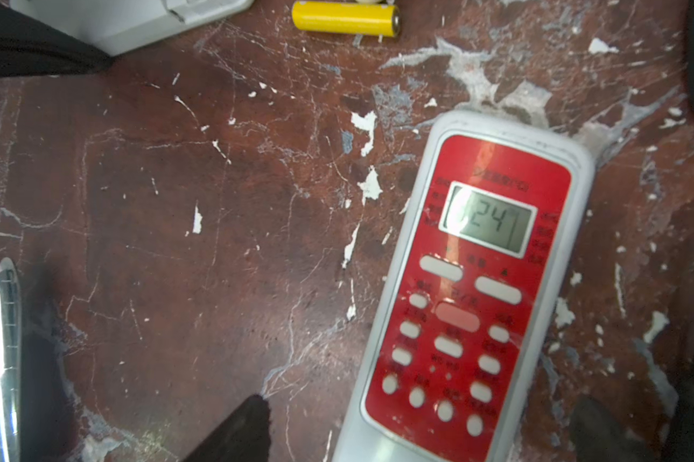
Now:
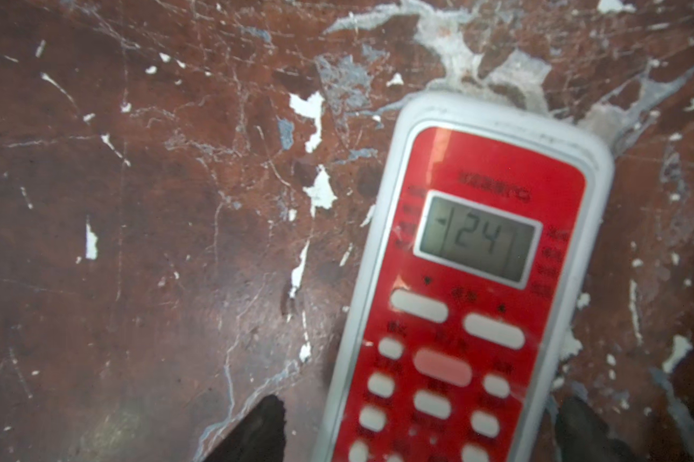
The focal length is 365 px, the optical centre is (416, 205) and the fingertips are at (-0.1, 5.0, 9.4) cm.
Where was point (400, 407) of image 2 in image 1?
[423, 347]
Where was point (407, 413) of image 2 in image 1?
[429, 352]
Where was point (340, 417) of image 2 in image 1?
[377, 354]
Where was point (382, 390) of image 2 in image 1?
[411, 333]
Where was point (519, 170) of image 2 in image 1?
[520, 167]
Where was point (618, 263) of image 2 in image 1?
[605, 249]
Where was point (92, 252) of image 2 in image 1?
[197, 228]
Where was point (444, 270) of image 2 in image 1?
[462, 242]
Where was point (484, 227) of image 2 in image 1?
[493, 211]
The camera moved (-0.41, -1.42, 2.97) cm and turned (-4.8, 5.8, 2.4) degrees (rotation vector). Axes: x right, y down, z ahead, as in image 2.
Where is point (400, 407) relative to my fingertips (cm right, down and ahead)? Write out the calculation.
In image 1: (423, 347)
Lens distortion: small
Corrected for the turn = (423, 347) rotated by (4.8, -5.8, -2.4) degrees = (391, 313)
Parallax in y = 313 - 407 = -94 px
Pixels from centre = 313 - 205 = 108 px
Depth = (focal length * move down - pixels from centre * move ahead) / parallax = (365 * (-1.42) - 108 * 2.97) / (-94) = (-518.3 - 320.76) / (-94) = -839.06 / (-94) = 8.9 cm
Right of the camera ~ -0.4 cm
Down from the camera ~ 4.6 cm
From the fingertips = (right, down, depth) - fingertips = (-0.4, 4.6, 8.9) - (-0.1, 5.0, 9.4) = (-0.3, -0.4, -0.5) cm
Between the fingers? yes
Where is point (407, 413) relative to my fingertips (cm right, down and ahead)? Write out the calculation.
In image 1: (429, 352)
Lens distortion: small
Corrected for the turn = (429, 352) rotated by (4.8, -5.8, -2.4) degrees = (398, 318)
Parallax in y = 318 - 413 = -95 px
Pixels from centre = 318 - 205 = 113 px
Depth = (focal length * move down - pixels from centre * move ahead) / parallax = (365 * (-1.42) - 113 * 2.97) / (-95) = (-518.3 - 335.61) / (-95) = -853.91 / (-95) = 9.0 cm
Right of the camera ~ -0.2 cm
Down from the camera ~ 4.8 cm
From the fingertips = (right, down, depth) - fingertips = (-0.2, 4.8, 9.0) - (-0.1, 5.0, 9.4) = (-0.1, -0.2, -0.4) cm
Between the fingers? yes
